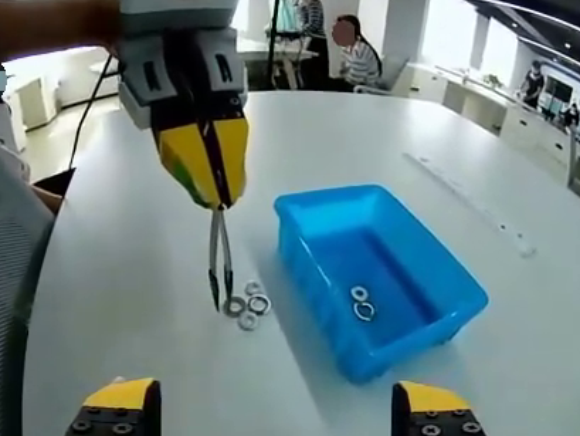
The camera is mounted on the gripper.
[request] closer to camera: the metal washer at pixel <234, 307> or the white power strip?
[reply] the metal washer
